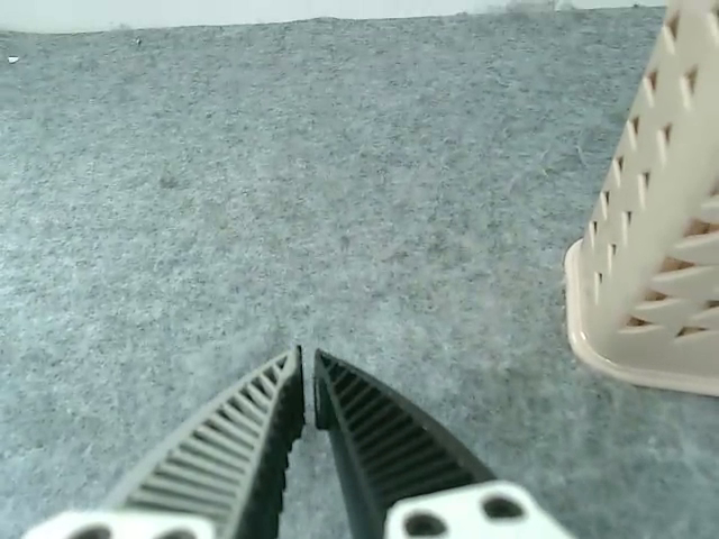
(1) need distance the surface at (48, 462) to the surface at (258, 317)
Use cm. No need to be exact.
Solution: 10
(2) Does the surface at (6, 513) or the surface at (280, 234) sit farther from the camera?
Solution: surface at (280, 234)
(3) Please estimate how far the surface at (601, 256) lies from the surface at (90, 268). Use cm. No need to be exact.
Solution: 23
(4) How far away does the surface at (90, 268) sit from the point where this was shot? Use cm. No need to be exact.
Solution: 25
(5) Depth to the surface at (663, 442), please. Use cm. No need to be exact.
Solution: 18
